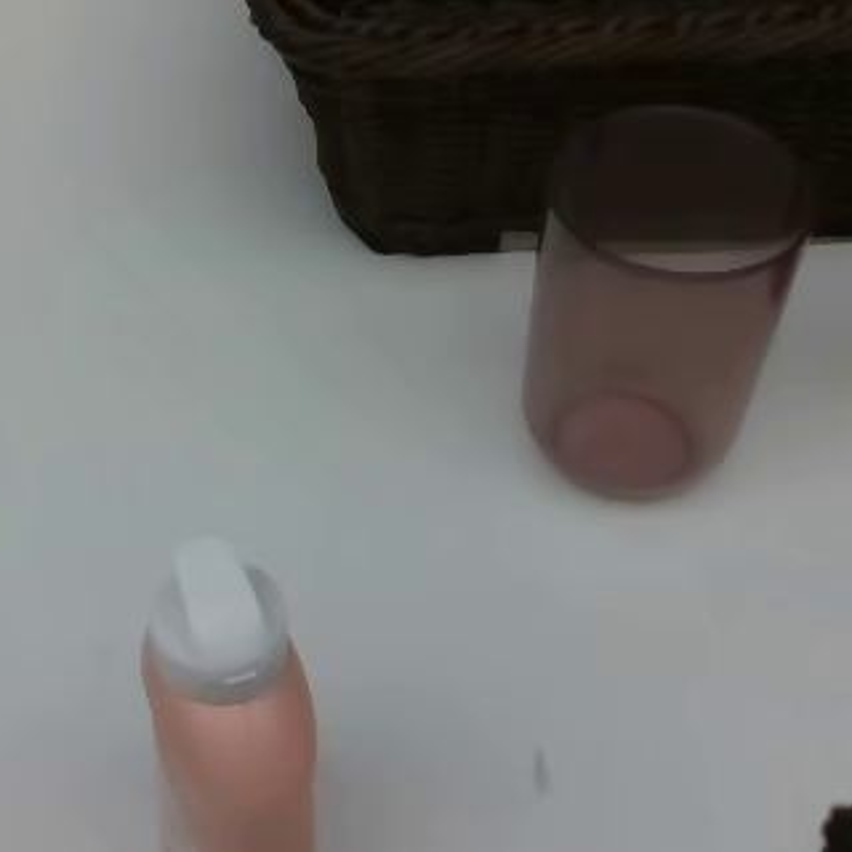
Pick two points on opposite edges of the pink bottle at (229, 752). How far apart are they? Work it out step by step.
Real size ≈ 3.4 cm
Edge pixels: (157, 761), (316, 743)
Apparent size = √((316 - 157)² + (761 - 743)²) = 160 px
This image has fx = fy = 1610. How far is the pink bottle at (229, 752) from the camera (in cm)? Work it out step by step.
Depth = focal length · real size / apparent size = 1610 · 3.4 / 160 = 34.2 cm
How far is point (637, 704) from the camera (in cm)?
42.7
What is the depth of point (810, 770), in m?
0.414
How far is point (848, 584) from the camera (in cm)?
45.1
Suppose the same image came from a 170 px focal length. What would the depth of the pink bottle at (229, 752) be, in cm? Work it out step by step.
Depth = focal length · real size / apparent size = 170 · 3.4 / 160 = 3.6 cm
